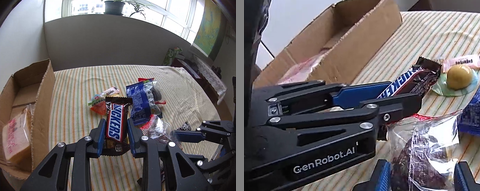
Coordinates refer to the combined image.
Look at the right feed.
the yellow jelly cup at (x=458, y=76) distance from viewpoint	19.8 cm.
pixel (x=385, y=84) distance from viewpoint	18.5 cm.
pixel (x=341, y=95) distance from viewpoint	17.6 cm.
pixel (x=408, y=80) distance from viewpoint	16.6 cm.
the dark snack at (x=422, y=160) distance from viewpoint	10.4 cm.
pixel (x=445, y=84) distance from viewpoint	21.4 cm.
